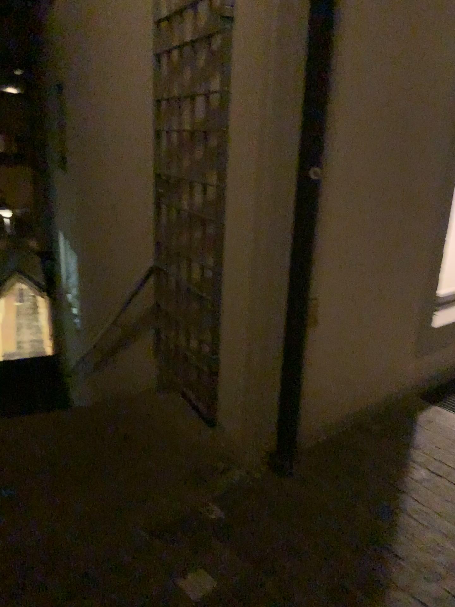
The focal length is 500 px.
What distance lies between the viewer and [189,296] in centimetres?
279

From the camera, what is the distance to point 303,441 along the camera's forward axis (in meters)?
2.30

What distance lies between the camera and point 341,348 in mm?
2270

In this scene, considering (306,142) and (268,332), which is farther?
(268,332)

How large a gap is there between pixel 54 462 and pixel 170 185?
1628 millimetres

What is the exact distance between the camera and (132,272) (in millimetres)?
4176

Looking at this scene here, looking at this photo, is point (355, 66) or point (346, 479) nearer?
point (355, 66)

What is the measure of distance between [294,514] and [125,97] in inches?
128

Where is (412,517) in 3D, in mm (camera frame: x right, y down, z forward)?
(713, 845, 1935)

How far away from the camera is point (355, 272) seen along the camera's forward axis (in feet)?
7.18

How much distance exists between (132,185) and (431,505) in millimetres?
3015

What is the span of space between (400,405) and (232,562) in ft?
4.63

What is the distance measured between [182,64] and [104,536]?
2.23 metres

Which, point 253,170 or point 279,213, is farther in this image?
point 253,170

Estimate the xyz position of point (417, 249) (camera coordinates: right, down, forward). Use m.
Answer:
(0.93, -0.23, 2.47)

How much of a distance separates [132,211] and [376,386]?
93.6 inches

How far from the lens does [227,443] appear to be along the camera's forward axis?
2279 millimetres

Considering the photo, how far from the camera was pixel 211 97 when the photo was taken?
2.29 m

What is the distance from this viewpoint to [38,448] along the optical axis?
2.23 metres

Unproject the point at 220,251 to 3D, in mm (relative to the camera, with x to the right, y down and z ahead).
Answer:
(-28, -207, 2299)

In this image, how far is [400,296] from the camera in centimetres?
248

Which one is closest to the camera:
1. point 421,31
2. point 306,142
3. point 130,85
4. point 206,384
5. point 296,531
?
point 306,142

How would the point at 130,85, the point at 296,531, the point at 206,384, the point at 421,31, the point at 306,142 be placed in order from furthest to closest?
1. the point at 130,85
2. the point at 206,384
3. the point at 421,31
4. the point at 296,531
5. the point at 306,142
